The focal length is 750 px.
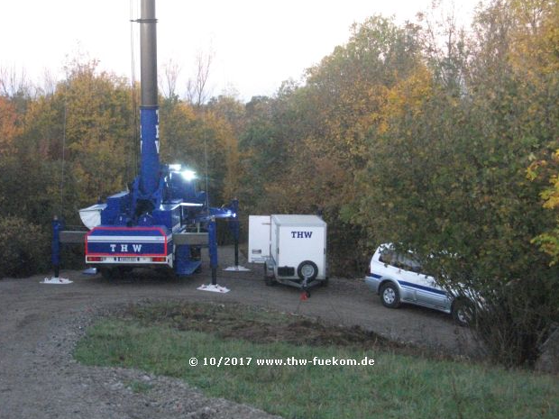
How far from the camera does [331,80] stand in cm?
3219

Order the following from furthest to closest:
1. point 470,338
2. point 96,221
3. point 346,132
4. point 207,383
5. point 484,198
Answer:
point 346,132, point 96,221, point 470,338, point 484,198, point 207,383

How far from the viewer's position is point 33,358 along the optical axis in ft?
32.7

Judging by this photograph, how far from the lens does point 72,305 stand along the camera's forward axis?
1598 cm

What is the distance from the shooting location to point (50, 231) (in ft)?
80.0

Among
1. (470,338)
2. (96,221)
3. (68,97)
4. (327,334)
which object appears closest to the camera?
(327,334)

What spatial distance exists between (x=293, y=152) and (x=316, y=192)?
4.84 metres

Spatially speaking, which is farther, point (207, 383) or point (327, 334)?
point (327, 334)

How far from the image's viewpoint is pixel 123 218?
19.5 metres

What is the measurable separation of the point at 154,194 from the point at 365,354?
10930mm

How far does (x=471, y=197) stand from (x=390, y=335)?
551 centimetres

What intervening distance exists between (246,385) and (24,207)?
17983 mm

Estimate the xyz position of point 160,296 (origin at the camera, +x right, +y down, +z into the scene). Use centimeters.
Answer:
(-286, 211, 1801)

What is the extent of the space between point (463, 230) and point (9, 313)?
29.6 feet

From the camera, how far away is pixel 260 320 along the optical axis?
14.7 meters

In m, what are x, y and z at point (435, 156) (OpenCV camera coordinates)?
(2.31, -0.78, 11.02)

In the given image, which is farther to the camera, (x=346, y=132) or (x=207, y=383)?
(x=346, y=132)

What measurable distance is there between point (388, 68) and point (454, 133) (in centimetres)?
2215

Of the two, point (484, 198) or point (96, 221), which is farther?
point (96, 221)

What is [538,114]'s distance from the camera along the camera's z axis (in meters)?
10.2

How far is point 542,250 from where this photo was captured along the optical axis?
31.3 ft

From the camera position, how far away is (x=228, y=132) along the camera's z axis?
4752 cm

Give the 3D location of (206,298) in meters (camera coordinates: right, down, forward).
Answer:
(-1.77, 2.15, 18.00)
